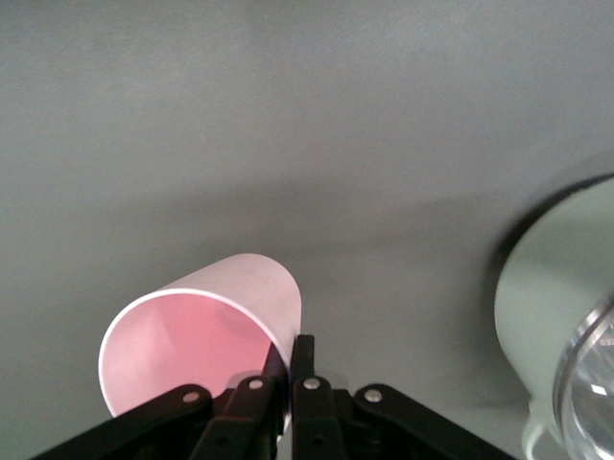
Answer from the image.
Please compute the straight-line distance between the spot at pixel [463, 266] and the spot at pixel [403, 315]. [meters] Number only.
0.082
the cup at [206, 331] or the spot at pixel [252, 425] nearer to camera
spot at pixel [252, 425]
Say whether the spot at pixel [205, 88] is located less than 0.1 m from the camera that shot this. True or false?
False
